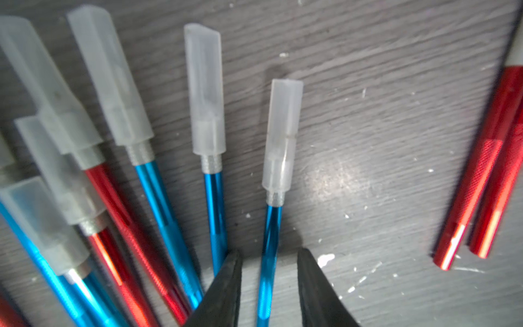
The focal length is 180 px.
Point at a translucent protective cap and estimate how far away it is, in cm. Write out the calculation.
Location: (202, 38)
Edge pixels: (188, 90), (222, 88)
Apparent size = √((222 − 188)² + (90 − 88)²) = 34 px
True size ≈ 1.2 cm
Distance from the camera = focal length × true size ÷ apparent size = 180 × 1.2 ÷ 34 = 6.4 cm
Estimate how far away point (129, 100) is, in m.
0.06
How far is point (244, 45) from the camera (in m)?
0.07
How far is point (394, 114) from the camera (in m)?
0.08
